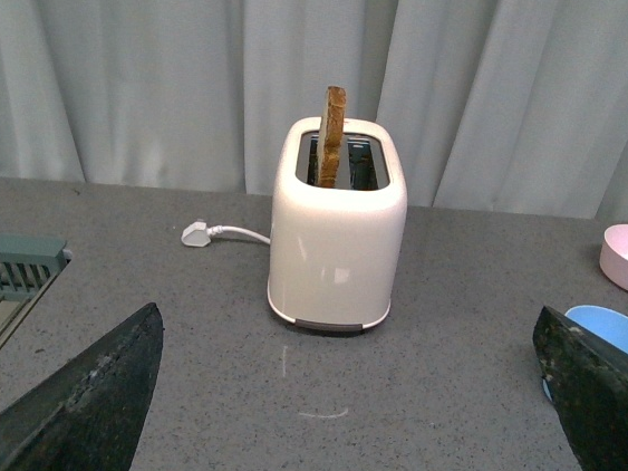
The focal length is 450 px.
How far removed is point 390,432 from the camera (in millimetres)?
382

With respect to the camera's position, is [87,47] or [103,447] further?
[87,47]

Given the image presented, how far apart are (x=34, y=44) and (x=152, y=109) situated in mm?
173

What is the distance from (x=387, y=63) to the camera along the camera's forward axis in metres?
0.604

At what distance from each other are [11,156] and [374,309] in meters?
0.649

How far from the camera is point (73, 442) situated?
0.217 ft

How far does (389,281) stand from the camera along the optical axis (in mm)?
453

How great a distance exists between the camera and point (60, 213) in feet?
2.126

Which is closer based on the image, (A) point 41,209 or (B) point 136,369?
(B) point 136,369

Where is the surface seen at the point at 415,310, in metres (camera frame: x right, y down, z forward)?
(0.117, 0.087, 0.514)

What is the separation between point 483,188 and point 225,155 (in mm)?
406

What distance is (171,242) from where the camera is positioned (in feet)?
1.960

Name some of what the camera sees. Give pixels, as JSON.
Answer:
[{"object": "blue cup", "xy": [616, 338]}]

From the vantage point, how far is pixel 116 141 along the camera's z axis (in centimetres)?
70.0

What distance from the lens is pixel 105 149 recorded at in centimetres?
70.9

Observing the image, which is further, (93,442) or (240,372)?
(240,372)

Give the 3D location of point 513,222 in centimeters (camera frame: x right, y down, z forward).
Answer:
(31.3, -2.0, 70.3)

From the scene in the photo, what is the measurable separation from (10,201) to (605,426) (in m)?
0.793
